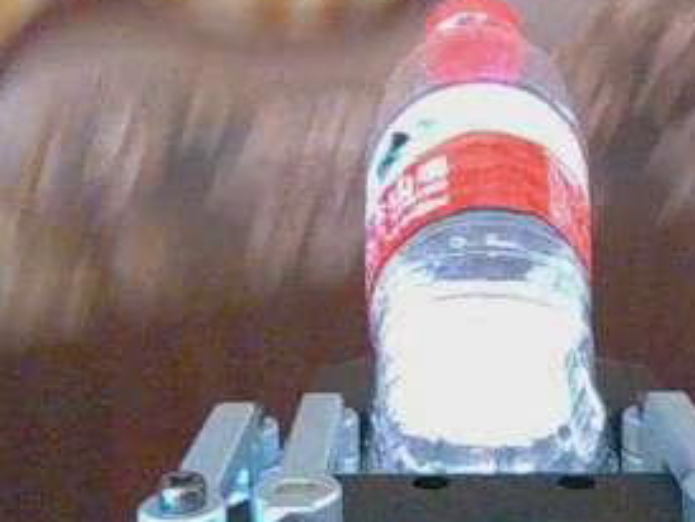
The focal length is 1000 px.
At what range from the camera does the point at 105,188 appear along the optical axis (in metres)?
1.286

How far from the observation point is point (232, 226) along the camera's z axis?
129.8 centimetres

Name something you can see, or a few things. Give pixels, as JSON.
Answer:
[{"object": "bottle", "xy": [478, 272]}, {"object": "red cap", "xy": [475, 16]}]

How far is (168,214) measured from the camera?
128.8cm

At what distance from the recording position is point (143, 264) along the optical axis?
1.268m

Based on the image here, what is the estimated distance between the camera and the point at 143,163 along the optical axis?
4.265 ft
